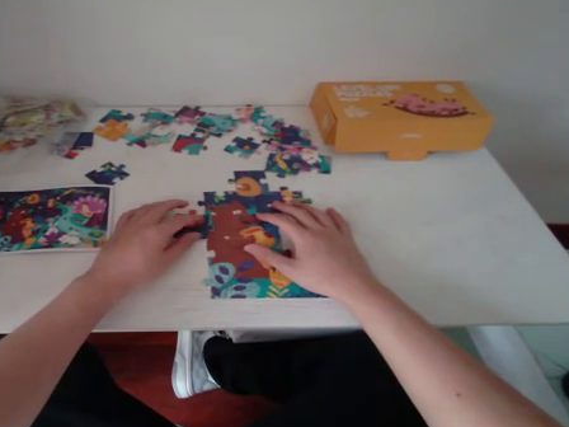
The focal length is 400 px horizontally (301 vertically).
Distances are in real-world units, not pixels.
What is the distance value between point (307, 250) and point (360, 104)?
0.32m

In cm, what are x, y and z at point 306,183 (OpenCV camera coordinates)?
(2.7, -5.6, 57.2)

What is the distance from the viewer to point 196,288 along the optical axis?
44.7cm

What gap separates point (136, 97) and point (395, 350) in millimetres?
575

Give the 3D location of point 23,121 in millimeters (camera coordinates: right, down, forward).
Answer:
(-387, -182, 508)

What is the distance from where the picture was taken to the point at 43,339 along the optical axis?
32.7 cm

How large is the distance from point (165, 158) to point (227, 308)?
0.29 m

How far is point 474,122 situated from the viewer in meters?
0.65

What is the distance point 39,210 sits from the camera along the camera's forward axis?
0.46m

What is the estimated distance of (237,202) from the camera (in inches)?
20.79

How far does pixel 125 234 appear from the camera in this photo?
419 mm

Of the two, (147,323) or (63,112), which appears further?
(63,112)

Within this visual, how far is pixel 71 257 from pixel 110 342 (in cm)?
65.9

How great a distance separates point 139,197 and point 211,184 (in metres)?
0.10

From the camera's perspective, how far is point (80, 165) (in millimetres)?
511

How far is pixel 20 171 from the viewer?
0.48 meters

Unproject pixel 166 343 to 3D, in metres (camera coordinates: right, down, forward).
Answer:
(-0.296, 0.428, 0.988)

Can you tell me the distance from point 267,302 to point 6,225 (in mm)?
341

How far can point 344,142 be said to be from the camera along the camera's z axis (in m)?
0.61
